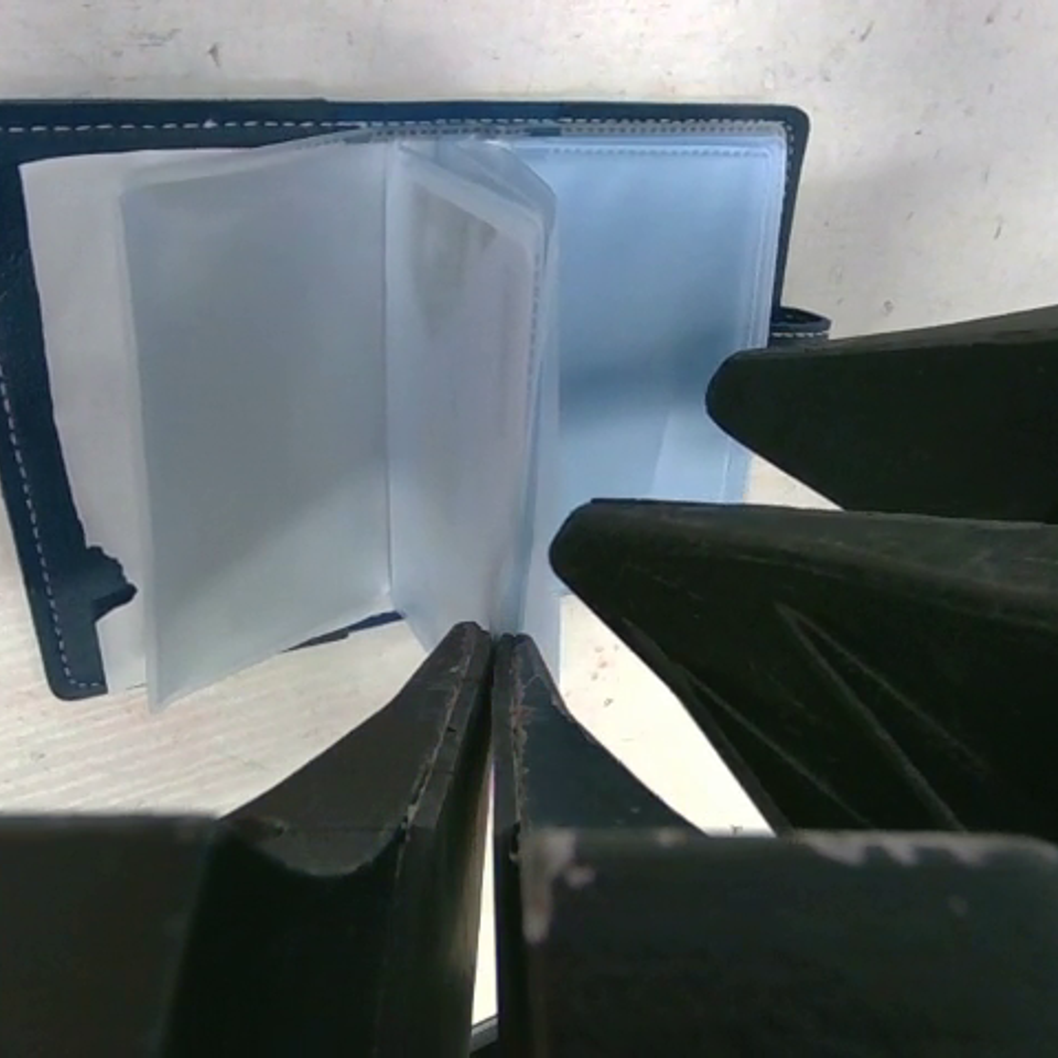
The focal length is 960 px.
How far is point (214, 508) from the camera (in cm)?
17.8
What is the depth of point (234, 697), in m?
0.200
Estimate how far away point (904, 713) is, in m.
0.115
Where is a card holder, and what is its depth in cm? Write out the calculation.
Pixel: (353, 342)
Endpoints: (375, 104), (375, 611)
Size in pixels = 611 − 104 = 507 px
Actual size ≈ 10.0 cm
Distance from the camera = focal length × actual size ÷ size in pixels = 960 × 10.0 ÷ 507 = 18.9 cm
